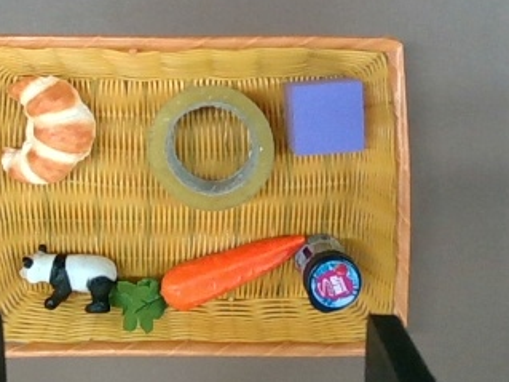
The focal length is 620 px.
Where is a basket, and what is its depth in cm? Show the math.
Position in the image: (110, 210)
Endpoints: (176, 39), (176, 354)
Apparent size = 354 - 39 = 315 px
Actual size ~ 27.8 cm
Depth = focal length * actual size / apparent size = 620 * 27.8 / 315 = 54.7 cm
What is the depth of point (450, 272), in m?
0.614
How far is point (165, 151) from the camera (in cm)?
54.3
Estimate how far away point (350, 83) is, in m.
0.527
